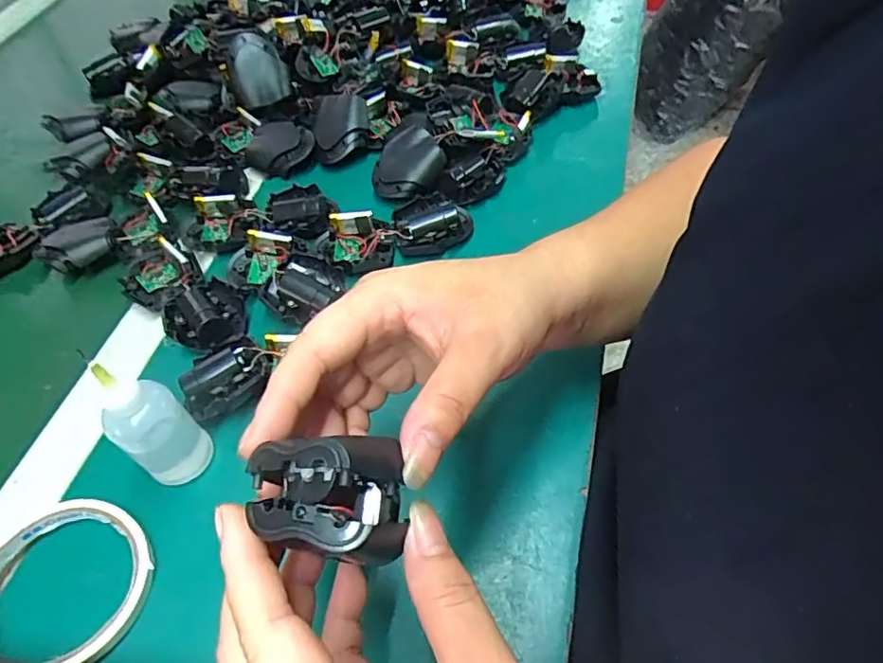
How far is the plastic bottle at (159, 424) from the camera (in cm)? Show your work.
Edge pixels: (89, 365), (207, 467)
Physical size ≈ 8.5 cm
Apparent size = √((207 - 89)² + (467 - 365)²) = 156 px
Focal length ≈ 580 px
Distance from the camera = focal length · physical size / apparent size = 580 · 8.5 / 156 = 31.6 cm
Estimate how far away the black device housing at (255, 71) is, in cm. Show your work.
Edge pixels: (248, 31), (265, 107)
Physical size ≈ 7.1 cm
Apparent size = √((265 - 248)² + (107 - 31)²) = 78 px
Distance from the camera = focal length · physical size / apparent size = 580 · 7.1 / 78 = 52.8 cm
